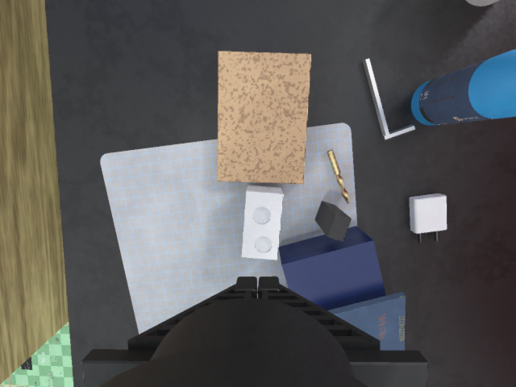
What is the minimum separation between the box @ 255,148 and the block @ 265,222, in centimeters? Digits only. 0.5
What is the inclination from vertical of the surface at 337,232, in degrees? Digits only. 90
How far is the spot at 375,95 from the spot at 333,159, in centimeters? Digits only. 7.9
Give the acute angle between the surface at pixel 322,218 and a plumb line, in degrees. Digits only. 0
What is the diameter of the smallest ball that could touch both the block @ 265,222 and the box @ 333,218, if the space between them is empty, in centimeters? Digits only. 4.3
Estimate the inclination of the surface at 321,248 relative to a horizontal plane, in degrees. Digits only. 90
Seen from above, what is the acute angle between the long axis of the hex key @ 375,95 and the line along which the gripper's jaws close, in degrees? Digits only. 72
